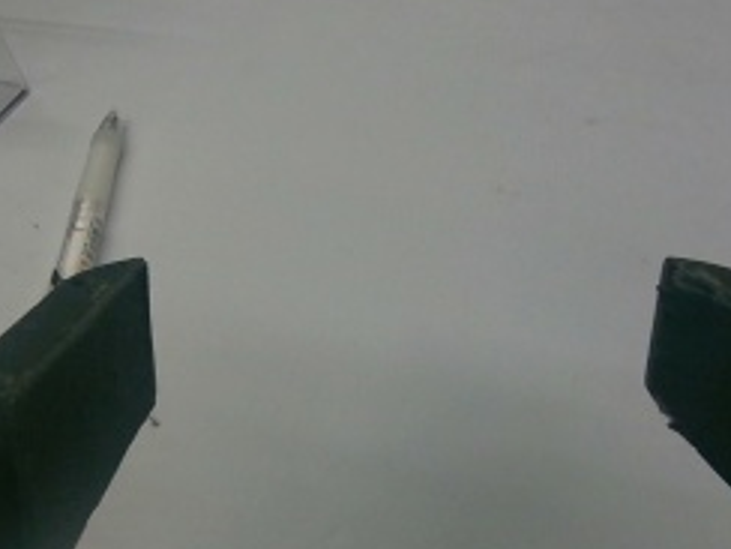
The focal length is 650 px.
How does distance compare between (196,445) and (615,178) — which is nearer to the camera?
(196,445)

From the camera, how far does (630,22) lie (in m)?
0.284

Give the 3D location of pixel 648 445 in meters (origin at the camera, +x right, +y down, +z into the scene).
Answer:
(0.073, 0.044, 0.171)

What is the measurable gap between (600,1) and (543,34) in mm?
37

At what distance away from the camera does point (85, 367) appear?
0.074 metres

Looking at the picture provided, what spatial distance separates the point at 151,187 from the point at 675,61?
215 mm

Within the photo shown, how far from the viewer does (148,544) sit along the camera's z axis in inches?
6.31

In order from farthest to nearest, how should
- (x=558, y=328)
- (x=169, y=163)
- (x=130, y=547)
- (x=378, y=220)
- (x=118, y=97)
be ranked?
(x=118, y=97) → (x=169, y=163) → (x=378, y=220) → (x=558, y=328) → (x=130, y=547)

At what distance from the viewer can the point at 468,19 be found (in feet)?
0.958

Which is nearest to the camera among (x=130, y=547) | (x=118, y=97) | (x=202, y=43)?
(x=130, y=547)

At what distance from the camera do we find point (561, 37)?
11.01 inches

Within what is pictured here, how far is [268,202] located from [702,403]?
0.168m

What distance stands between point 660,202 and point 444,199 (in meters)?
0.072

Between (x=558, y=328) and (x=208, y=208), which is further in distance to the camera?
(x=208, y=208)

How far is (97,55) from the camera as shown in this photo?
0.969 feet

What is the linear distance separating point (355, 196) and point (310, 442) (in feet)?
0.300

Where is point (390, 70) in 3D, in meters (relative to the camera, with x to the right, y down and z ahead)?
(0.010, -0.086, 0.273)

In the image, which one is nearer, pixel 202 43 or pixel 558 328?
pixel 558 328

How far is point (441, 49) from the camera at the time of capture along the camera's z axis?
280 mm

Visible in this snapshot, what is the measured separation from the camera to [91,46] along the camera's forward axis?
0.986 ft

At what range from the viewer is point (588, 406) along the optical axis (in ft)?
0.585

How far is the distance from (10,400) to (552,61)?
10.15 inches

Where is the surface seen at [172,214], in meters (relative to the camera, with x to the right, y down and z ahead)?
(-0.069, -0.021, 0.229)
